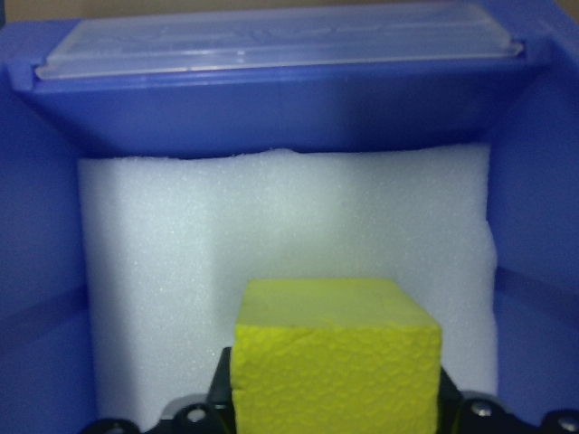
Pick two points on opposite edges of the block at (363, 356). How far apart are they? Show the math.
Real span ≈ 5.7 cm
Opposite edges: (230, 356), (441, 356)
Span in the image = 441 − 230 = 211 px
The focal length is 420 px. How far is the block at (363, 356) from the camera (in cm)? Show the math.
Distance = focal length × real span / span in the image = 420 × 5.7 / 211 = 11.3 cm
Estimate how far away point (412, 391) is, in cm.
11.6
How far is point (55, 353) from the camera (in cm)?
16.0
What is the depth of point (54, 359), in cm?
15.9
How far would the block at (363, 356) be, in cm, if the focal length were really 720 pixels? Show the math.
Distance = focal length × real span / span in the image = 720 × 5.7 / 211 = 19.5 cm
